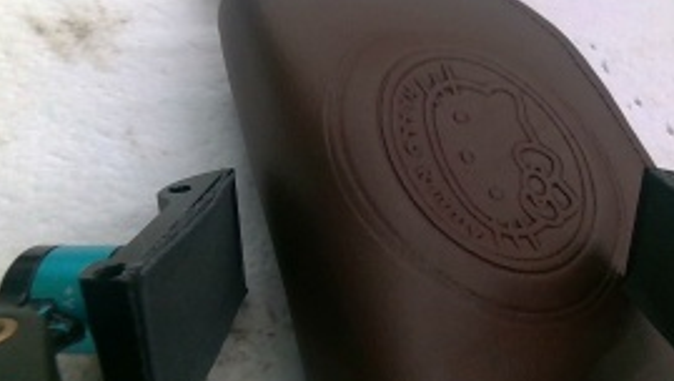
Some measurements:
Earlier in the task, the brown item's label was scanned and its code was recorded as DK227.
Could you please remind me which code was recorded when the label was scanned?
The recorded code was DK227.
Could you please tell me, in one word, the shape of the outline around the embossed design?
Oval
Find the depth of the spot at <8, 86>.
0.114 m
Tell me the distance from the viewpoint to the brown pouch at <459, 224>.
0.097 m
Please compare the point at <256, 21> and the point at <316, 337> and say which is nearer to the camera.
the point at <316, 337>
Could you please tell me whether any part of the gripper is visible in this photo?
Yes, its black jaws are visible.
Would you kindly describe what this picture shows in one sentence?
A dark brown item embossed with a cartoon cat's face sits between two black gripper jaws, above a white textured surface.
